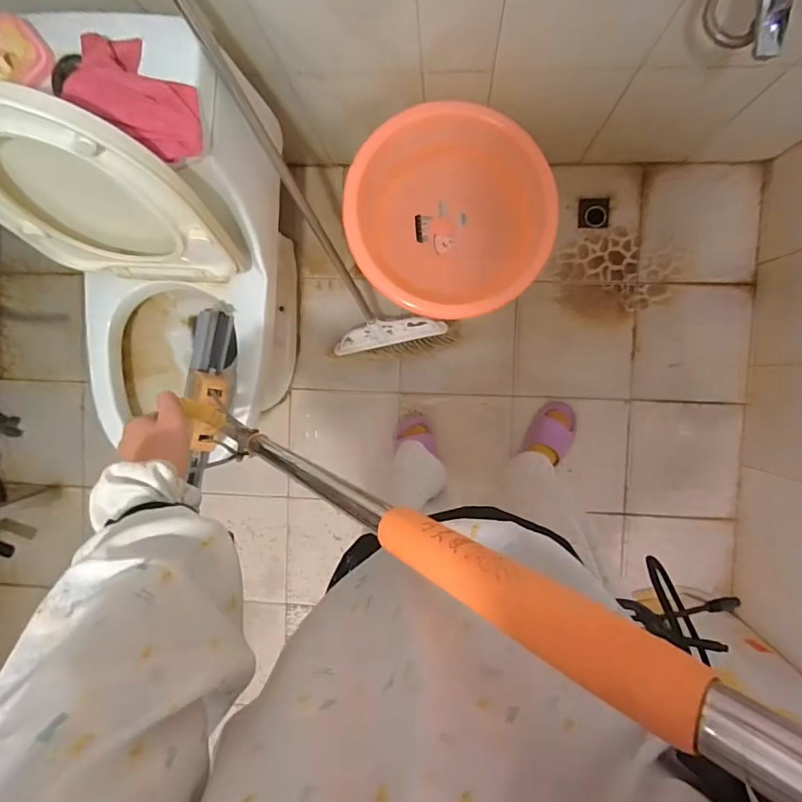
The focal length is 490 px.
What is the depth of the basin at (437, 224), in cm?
85.6
